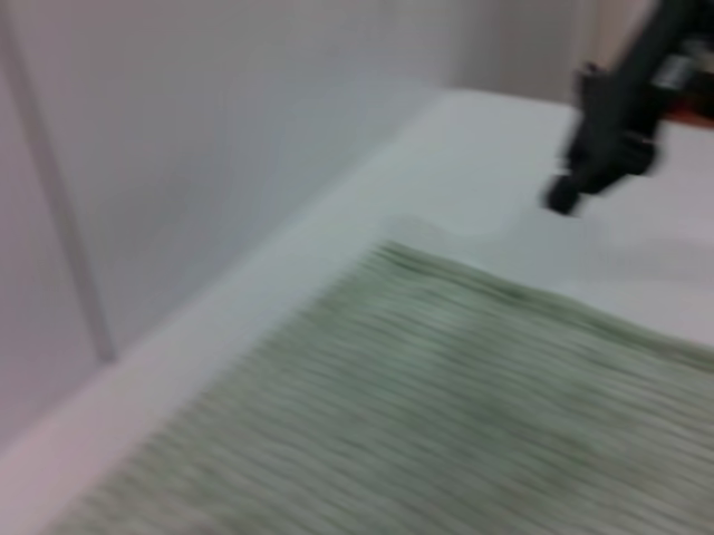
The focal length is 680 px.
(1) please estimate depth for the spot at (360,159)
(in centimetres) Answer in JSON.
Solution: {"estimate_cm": 61.8}
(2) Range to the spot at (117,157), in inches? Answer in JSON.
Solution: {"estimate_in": 14.9}
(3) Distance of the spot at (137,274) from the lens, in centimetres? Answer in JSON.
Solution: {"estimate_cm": 41.3}
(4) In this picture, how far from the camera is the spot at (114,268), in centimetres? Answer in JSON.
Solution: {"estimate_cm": 39.6}
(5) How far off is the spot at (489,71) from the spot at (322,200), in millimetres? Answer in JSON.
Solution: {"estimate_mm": 377}
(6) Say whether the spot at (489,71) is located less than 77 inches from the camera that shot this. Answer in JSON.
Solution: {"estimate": true}
